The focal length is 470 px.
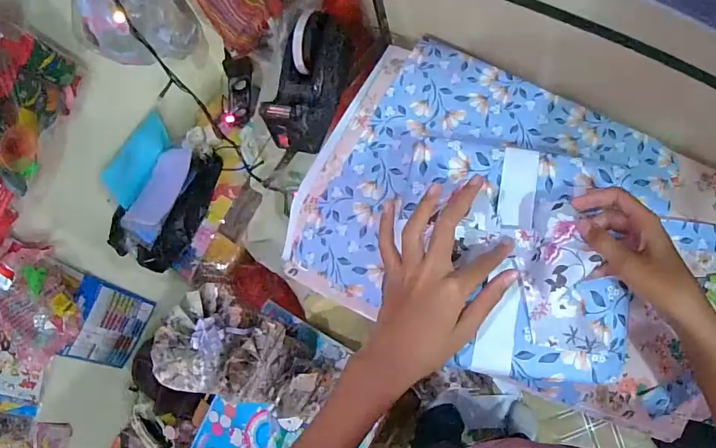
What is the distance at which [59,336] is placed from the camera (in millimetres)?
964

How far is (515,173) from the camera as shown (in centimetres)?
41.7

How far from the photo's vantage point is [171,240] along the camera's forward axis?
3.496 ft

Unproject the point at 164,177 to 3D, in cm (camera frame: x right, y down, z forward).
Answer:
(-48.6, -10.6, 109.8)

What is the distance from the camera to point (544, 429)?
1272 millimetres

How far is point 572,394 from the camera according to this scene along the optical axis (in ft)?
1.46

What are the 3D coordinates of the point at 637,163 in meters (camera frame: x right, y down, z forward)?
(0.319, -0.068, 0.469)

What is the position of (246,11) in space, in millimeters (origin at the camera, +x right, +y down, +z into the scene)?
(-151, -258, 537)

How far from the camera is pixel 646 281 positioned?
299 millimetres

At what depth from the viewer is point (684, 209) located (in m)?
0.44

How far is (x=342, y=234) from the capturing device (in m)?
0.54

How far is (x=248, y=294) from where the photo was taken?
1259 millimetres
